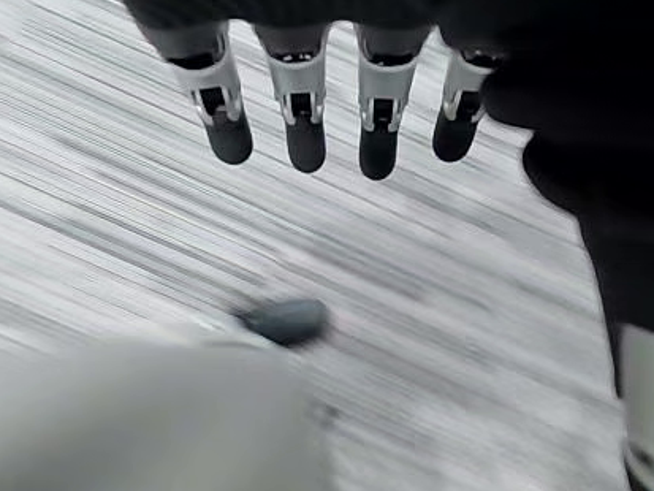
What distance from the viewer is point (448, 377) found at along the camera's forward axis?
24.72 inches

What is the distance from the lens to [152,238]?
0.68 metres

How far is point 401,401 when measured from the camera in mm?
623

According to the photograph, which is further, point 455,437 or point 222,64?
point 455,437

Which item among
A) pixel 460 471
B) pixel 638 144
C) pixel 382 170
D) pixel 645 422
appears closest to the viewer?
pixel 638 144

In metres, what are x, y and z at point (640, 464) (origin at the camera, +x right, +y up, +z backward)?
(0.051, -0.036, -0.075)

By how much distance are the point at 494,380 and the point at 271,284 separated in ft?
1.05

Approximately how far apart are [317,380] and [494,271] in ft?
0.91

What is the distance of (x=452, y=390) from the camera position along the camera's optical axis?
0.62 meters

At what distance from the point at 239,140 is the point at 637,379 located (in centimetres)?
14.0

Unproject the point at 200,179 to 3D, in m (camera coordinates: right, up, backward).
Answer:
(-0.167, 0.086, -0.694)

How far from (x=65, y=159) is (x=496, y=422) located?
660mm

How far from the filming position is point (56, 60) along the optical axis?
0.74 m

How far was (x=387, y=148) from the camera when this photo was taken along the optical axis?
0.17 meters

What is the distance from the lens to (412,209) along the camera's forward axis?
26.77 inches

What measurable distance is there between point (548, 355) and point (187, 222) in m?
0.51

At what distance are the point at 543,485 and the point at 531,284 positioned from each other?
0.26 metres

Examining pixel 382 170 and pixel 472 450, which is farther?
pixel 472 450

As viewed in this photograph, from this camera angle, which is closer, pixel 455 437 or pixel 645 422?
pixel 645 422

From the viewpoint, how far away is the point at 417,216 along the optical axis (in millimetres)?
678

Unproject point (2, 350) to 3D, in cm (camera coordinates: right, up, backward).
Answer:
(-39.4, -13.1, -64.9)

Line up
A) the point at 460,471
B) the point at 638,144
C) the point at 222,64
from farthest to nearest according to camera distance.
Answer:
the point at 460,471, the point at 222,64, the point at 638,144

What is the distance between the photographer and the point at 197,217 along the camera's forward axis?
0.68 metres
